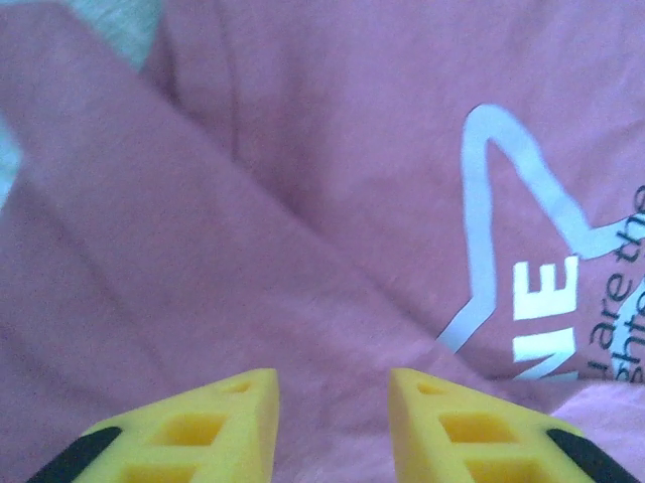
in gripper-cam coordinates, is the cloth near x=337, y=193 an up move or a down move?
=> up
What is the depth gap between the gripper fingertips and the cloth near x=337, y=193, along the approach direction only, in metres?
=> 0.057
